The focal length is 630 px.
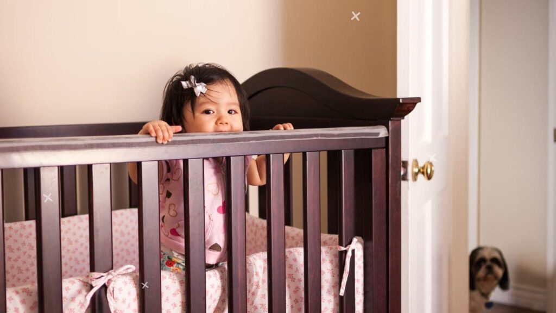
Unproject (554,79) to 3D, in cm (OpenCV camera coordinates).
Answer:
(139, -39, 318)

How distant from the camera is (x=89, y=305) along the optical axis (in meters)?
1.07

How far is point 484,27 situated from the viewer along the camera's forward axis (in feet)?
11.2

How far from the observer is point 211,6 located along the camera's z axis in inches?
82.0

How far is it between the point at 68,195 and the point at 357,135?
0.86m

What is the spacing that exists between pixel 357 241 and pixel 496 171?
7.57 ft

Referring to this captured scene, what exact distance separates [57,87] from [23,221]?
388 mm

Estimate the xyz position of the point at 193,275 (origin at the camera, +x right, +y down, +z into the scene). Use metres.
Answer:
(-0.15, 0.21, 1.12)

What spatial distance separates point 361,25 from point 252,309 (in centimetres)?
154

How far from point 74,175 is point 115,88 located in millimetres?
313

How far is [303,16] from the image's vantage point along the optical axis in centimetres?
235

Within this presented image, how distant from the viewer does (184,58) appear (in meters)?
2.03

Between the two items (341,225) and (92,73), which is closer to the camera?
(341,225)

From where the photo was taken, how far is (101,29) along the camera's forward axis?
1.83 metres

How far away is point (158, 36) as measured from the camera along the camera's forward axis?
1.96m

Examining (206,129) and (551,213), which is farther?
(551,213)

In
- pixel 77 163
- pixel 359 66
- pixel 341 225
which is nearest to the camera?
pixel 77 163

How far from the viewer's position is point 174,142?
41.9 inches

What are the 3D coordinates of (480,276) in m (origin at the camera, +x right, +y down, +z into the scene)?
(1.06, 0.63, 3.29)

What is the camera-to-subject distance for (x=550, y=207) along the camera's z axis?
324 cm

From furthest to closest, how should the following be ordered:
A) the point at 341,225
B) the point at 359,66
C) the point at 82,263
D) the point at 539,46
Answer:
the point at 539,46 → the point at 359,66 → the point at 82,263 → the point at 341,225

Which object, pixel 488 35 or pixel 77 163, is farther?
pixel 488 35

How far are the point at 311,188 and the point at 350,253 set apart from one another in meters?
0.19
